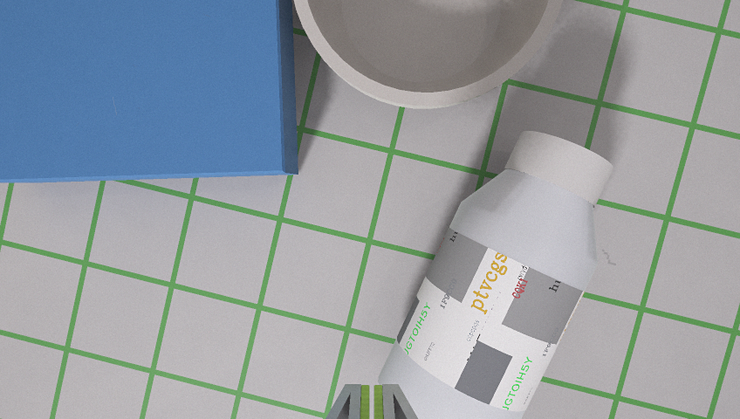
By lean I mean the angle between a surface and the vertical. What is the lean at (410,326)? 16 deg
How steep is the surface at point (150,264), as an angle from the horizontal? 0 deg
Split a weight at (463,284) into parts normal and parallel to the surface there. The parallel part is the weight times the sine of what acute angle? 39 deg
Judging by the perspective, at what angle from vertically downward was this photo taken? 3 deg
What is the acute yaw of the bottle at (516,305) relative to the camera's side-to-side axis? 65 deg
